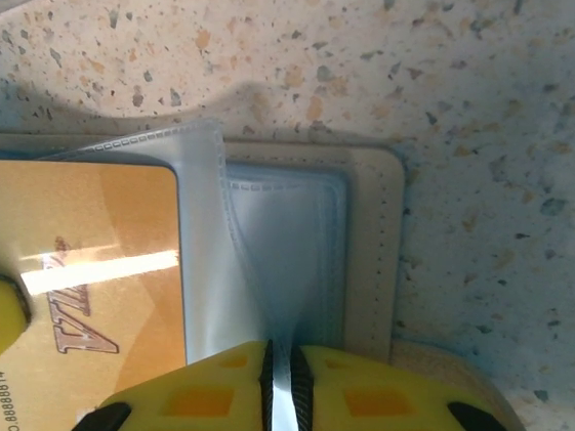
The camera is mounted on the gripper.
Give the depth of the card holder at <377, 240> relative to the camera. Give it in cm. 7.8 centimeters
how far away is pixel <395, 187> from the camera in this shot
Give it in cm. 7.5 centimeters
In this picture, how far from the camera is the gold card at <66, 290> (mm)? 95 millimeters
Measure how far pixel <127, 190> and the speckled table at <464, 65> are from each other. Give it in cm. 7.0 centimeters
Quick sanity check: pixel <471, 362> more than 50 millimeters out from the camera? yes
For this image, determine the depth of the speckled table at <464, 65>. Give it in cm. 6.5 centimeters
